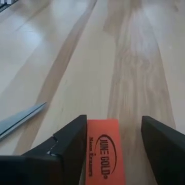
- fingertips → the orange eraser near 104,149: 2 centimetres.
